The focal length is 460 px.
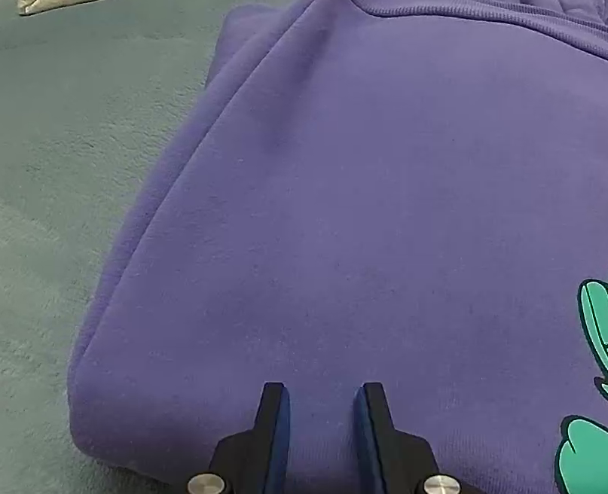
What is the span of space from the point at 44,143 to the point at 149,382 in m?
0.163

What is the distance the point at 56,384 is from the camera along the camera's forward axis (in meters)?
0.135

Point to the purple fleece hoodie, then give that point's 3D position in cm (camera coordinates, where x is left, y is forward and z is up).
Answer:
(393, 195), at (-3.0, 15.3, 1.7)

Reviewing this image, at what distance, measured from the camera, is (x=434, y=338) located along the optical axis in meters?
0.124

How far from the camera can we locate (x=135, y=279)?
0.424ft

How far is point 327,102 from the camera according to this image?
182 mm

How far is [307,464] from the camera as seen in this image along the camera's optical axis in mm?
103

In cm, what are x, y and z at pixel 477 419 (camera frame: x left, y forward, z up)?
(-4.6, 11.0, -4.5)

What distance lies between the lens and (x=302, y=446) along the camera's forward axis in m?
0.105

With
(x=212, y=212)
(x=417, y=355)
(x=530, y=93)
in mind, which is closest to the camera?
(x=417, y=355)

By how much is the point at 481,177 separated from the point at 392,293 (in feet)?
0.194

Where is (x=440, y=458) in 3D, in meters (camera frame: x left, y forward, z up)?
(-0.035, 0.105, -0.053)

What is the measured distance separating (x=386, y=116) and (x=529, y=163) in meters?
0.058

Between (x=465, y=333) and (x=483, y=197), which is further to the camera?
(x=483, y=197)

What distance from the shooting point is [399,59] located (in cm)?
19.8

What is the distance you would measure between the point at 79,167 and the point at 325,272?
13.5 cm

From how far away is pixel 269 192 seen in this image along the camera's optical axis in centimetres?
15.3

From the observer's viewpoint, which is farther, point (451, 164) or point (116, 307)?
point (451, 164)
